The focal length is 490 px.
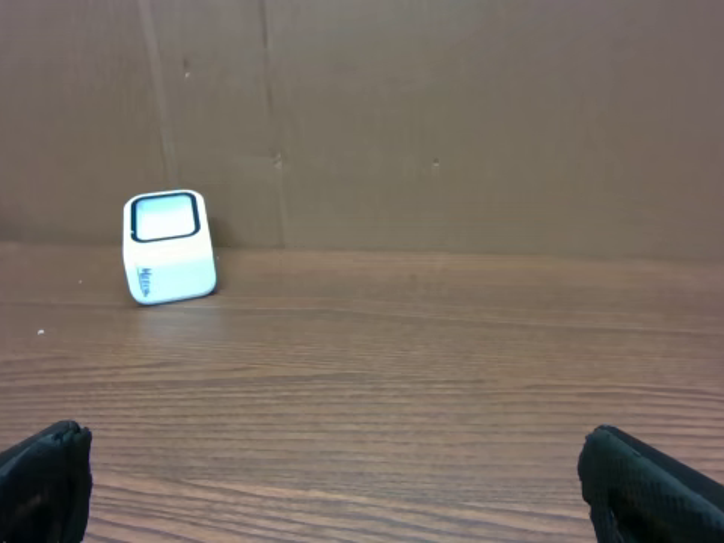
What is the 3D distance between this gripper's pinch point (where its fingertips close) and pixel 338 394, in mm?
299

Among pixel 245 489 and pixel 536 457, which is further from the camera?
pixel 536 457

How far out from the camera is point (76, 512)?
86 millimetres

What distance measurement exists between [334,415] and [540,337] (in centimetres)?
21.2

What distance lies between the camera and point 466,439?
34.3 cm

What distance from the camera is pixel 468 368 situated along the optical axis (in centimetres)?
41.5

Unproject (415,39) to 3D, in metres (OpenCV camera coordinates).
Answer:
(0.058, -0.251, 0.530)

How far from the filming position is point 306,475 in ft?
1.03

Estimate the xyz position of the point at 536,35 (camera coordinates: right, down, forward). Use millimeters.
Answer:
(183, -248, 516)

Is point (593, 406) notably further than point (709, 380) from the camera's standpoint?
No

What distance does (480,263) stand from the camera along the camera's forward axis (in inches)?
23.66

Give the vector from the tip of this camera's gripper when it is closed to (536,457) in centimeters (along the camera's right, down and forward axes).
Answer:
(11.9, 8.9, 23.3)

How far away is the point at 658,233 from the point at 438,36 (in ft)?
1.14

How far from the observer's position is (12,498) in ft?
0.23

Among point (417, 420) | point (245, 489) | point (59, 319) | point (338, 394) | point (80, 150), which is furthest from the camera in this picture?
point (80, 150)

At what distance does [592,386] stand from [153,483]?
0.33 meters

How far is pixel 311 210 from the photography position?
629mm

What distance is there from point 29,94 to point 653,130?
2.457 ft

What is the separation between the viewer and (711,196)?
567mm

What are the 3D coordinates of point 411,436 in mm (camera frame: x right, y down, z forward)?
(34, 116, 346)

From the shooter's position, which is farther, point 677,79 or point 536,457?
point 677,79

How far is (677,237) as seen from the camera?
59.2cm

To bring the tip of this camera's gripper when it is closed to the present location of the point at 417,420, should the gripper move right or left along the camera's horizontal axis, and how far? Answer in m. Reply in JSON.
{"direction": "right", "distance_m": 0.043}

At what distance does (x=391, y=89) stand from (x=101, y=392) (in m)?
0.42

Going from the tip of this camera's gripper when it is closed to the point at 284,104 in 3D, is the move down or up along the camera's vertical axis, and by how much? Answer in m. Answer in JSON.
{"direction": "up", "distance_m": 0.231}

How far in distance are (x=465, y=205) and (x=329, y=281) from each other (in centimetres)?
19.2

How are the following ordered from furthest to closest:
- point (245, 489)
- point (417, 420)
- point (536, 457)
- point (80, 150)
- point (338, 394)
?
1. point (80, 150)
2. point (338, 394)
3. point (417, 420)
4. point (536, 457)
5. point (245, 489)
